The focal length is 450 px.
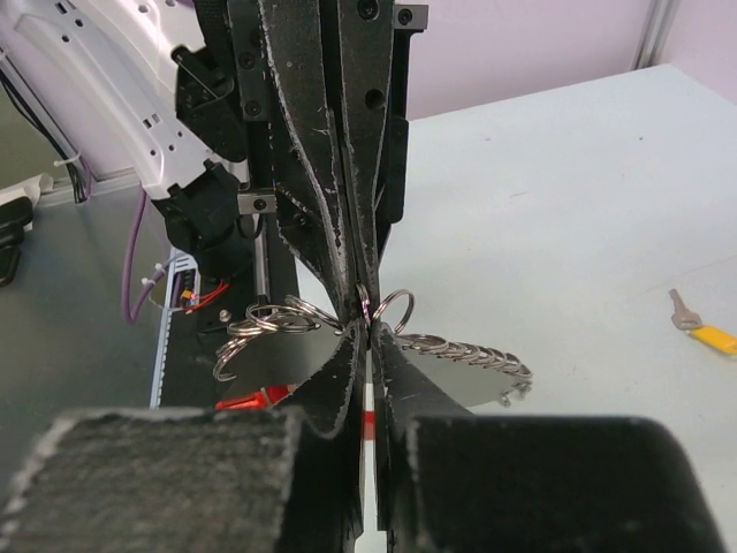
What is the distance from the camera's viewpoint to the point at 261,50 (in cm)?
16.7

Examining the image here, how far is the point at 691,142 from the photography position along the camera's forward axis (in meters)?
0.632

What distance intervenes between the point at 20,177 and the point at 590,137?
3.093 feet

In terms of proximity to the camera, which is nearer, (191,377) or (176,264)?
(191,377)

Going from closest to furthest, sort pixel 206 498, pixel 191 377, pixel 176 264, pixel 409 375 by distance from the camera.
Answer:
pixel 206 498, pixel 409 375, pixel 191 377, pixel 176 264

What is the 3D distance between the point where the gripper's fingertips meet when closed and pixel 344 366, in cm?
4.9

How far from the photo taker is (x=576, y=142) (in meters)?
0.666

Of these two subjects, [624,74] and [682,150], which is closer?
[682,150]

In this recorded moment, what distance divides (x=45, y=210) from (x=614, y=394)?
0.862 meters

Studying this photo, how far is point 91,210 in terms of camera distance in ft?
2.365

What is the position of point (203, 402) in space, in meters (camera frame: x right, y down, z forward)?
(-0.174, 0.126, 0.458)

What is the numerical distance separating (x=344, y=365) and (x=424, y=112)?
2.577ft

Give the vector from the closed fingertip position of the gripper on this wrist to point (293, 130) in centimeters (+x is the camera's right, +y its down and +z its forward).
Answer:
(-2.6, -6.7, 0.4)

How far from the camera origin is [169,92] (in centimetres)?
30.4

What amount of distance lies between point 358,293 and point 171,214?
0.391 metres

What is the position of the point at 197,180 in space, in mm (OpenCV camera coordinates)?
(-183, -102, 466)

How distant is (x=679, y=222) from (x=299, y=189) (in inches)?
20.89

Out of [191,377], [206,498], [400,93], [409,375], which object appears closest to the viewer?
[206,498]

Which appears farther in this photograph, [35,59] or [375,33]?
[35,59]

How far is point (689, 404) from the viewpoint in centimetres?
39.7

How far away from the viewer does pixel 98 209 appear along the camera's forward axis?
28.36 inches

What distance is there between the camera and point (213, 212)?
0.483 metres

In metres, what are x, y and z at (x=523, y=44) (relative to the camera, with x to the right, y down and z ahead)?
(0.254, -0.397, 0.757)

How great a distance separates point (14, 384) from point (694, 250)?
793mm

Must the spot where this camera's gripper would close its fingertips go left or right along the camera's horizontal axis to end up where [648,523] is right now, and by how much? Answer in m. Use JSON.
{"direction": "right", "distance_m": 0.019}

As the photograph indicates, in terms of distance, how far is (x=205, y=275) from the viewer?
1.816 feet

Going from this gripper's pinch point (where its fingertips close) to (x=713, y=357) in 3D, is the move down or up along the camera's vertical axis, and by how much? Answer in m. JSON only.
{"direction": "down", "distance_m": 0.058}
